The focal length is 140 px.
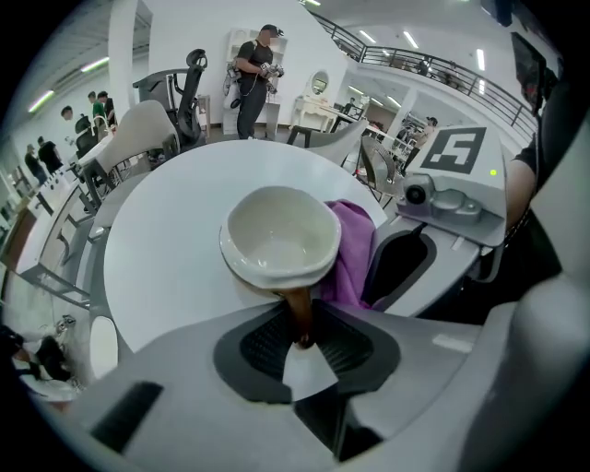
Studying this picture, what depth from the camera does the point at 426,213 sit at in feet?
0.342

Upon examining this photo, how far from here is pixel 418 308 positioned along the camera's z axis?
0.231ft

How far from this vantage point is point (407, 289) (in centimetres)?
8.3

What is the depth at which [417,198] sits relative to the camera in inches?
4.27

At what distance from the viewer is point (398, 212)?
0.444 feet

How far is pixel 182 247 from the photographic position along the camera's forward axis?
145 millimetres

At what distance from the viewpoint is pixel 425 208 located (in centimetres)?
10.4

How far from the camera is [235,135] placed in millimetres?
2086
